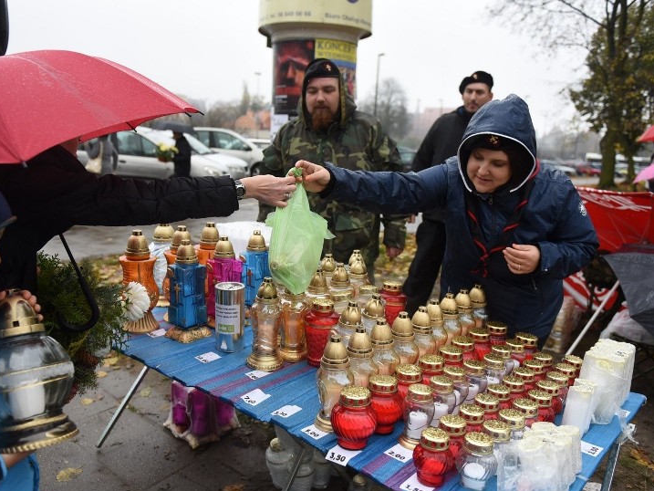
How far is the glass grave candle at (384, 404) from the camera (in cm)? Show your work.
Opposite edges: (378, 374), (388, 434)
True size: about 20.2 cm
Apparent size = sqrt((388 - 378)^2 + (434 - 374)^2) = 61 px
Focal length: about 510 px
Depth = focal length * true size / apparent size = 510 * 20.2 / 61 = 168.9 cm
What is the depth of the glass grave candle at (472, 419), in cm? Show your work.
Opposite edges: (471, 403), (471, 431)
True size: about 8.6 cm
Apparent size = 431 - 403 = 28 px
Depth = focal length * true size / apparent size = 510 * 8.6 / 28 = 156.6 cm
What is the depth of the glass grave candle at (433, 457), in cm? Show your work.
Opposite edges: (427, 427), (439, 486)
True size: about 17.5 cm
Apparent size = sqrt((439 - 427)^2 + (486 - 427)^2) = 60 px
Depth = focal length * true size / apparent size = 510 * 17.5 / 60 = 148.8 cm
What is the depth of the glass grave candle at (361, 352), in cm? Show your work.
Opposite edges: (355, 331), (368, 386)
True size: about 20.0 cm
Apparent size = sqrt((368 - 355)^2 + (386 - 331)^2) = 57 px
Depth = focal length * true size / apparent size = 510 * 20.0 / 57 = 178.9 cm
